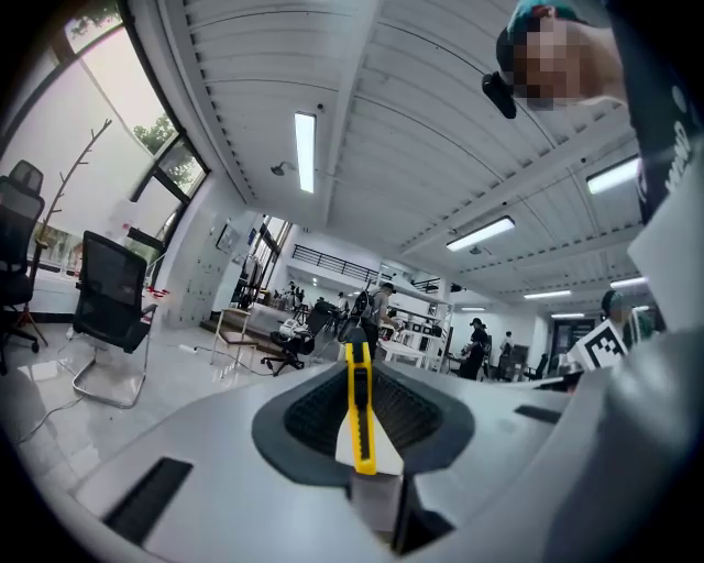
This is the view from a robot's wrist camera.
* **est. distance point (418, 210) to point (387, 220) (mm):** 701
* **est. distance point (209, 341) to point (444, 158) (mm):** 4095
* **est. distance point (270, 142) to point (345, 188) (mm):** 1392
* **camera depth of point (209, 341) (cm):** 202
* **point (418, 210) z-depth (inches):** 101
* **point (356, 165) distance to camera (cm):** 205
